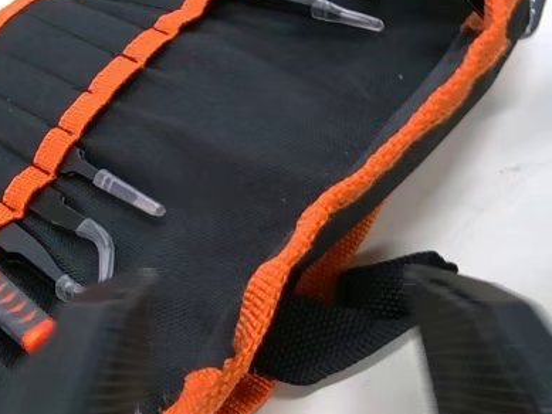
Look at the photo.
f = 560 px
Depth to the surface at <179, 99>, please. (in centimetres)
Depth: 18.3 cm.
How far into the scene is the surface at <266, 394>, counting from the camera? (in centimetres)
12.4 cm.
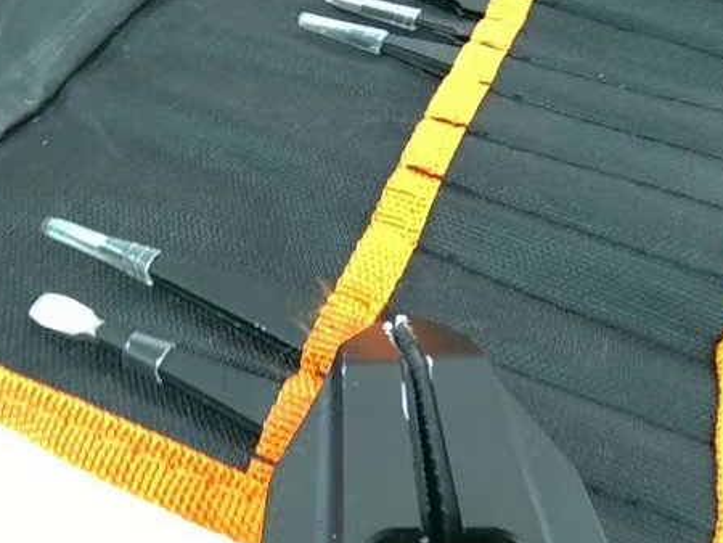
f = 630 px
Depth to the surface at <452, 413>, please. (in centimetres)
Depth: 6.9 cm.
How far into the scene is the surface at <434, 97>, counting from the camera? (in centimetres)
14.6 cm.
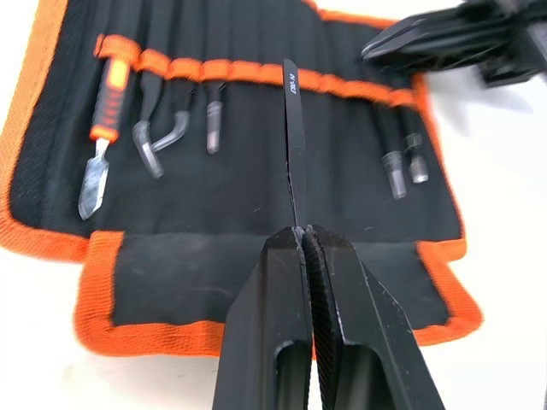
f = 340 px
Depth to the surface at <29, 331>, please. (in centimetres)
Depth: 11.5 cm.
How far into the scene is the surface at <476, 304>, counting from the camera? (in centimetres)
13.5 cm.
